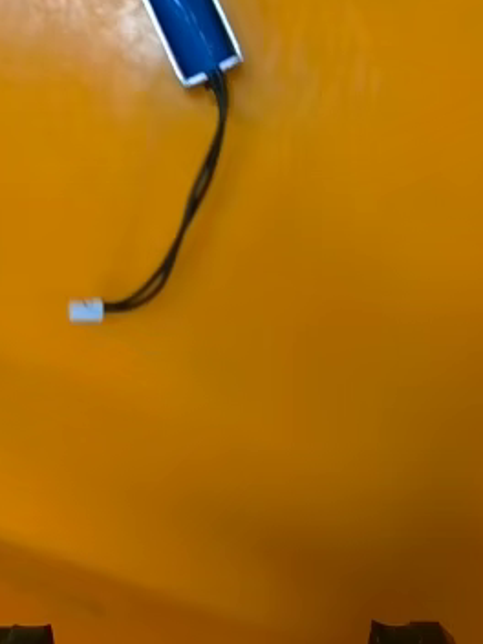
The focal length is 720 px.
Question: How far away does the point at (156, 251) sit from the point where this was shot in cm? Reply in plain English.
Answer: About 18.6 centimeters.

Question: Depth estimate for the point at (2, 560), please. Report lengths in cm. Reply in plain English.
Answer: That's 19.9 centimeters.

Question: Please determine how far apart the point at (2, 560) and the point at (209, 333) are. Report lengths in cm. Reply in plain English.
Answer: Estimated: 8.6 centimeters.

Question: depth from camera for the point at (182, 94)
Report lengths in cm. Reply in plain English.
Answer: The depth is 17.6 centimeters.

